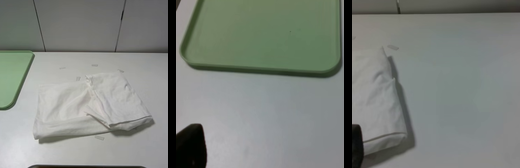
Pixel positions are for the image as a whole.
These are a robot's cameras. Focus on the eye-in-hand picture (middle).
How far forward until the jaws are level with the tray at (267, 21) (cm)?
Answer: 31.0cm in the pointing direction.
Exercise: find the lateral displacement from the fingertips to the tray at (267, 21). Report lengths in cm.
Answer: It comes to 3.8cm left.
